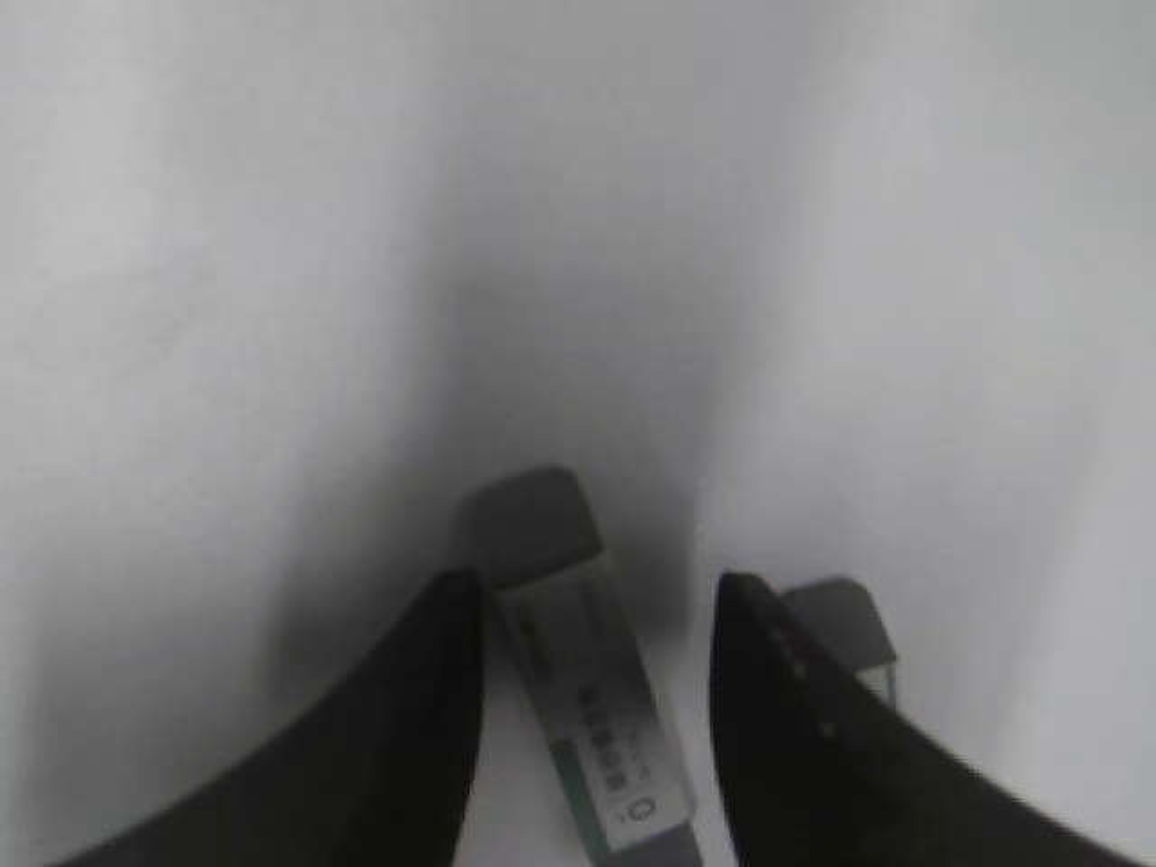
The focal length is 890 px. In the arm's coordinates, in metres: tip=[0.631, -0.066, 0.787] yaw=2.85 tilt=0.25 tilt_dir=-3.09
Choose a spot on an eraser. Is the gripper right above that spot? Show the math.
Eraser: pixel (587, 694)
Where the gripper would land: (594, 635)
Error right in the picture ≈ -0.002 m
Error up in the picture ≈ -0.008 m
Picture right, in the arm's axes = (cos(yaw), sin(yaw)) = (cos(2.85), sin(2.85)) = (-0.958, 0.287)
Picture up, in the arm's axes = (-sin(yaw), cos(yaw)) = (-0.287, -0.958)
Move = error right · picture right + error up · picture up = -0.002 · (-0.958, 0.287) + (-0.008) · (-0.287, -0.958) = (0.004, 0.007) m
Target = tip + move = (0.631, -0.066) + (0.004, 0.007) = (0.635, -0.059) m
Distance to move = √(0.004² + 0.007²) = 0.008 m
Lined up (within 0.02 m)? 0.008 < 0.02, so yes
